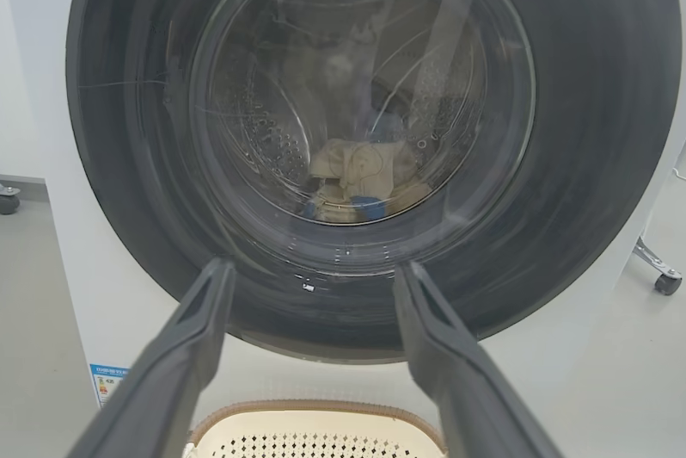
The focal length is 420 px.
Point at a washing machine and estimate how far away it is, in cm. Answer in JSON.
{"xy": [508, 46], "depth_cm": 34.4}
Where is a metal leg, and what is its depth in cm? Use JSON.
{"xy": [669, 281], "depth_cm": 104.1}
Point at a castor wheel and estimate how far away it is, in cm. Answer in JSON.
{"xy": [4, 204], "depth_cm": 113.9}
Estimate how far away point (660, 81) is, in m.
0.29
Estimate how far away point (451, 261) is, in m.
0.42
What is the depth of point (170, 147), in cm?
37.7
